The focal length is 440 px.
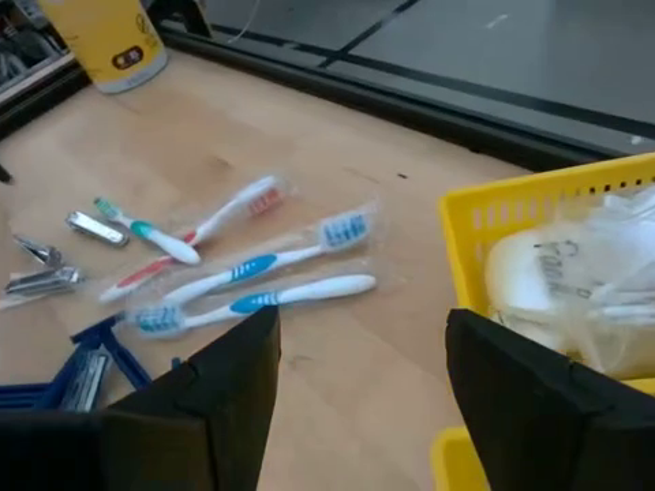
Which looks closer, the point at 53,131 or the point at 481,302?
the point at 481,302

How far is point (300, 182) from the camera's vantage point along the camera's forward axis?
0.358 meters

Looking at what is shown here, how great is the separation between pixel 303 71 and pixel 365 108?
0.098 metres

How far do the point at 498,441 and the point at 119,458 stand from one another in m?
0.067

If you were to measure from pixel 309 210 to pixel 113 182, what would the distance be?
0.754 feet

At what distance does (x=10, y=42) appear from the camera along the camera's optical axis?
1922 mm

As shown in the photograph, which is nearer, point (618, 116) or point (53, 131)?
point (53, 131)

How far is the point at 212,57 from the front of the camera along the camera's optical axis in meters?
0.561

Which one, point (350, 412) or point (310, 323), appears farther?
point (310, 323)

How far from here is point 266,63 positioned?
0.479 m

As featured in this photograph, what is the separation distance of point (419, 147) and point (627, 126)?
1.454 m

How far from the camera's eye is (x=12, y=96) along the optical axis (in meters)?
0.632

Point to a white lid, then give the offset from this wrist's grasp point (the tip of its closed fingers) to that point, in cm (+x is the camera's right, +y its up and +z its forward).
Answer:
(133,77), offset (-26.2, 23.9, 45.7)

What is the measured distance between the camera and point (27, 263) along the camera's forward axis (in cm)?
38.9

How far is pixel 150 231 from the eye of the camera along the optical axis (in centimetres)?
34.6

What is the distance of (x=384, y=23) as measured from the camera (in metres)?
2.415

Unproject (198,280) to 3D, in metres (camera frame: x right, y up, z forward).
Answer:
(-0.092, -0.025, 0.311)

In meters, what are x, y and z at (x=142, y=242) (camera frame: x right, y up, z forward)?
(-0.154, 0.003, 0.362)

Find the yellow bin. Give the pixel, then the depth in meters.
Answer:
(562, 233), 0.211 meters
